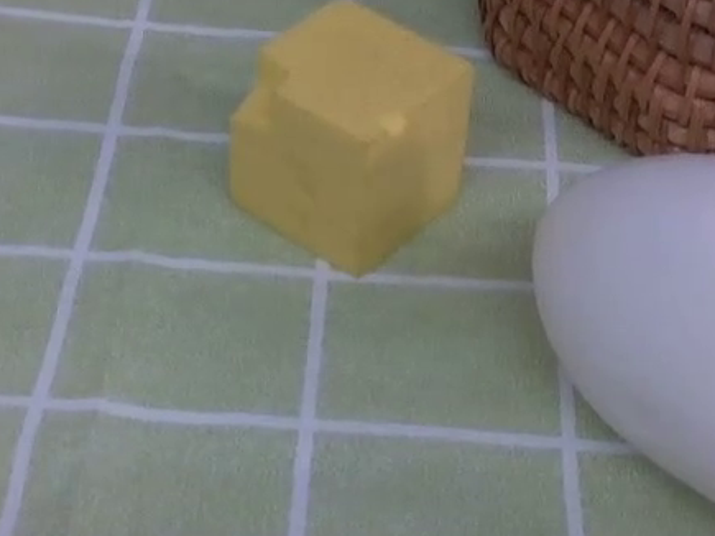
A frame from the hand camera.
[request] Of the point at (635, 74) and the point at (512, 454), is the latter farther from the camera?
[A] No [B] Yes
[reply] [A]
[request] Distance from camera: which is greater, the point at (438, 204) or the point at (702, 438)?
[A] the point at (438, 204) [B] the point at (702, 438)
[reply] [A]
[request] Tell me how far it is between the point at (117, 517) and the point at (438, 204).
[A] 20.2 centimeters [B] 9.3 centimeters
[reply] [B]
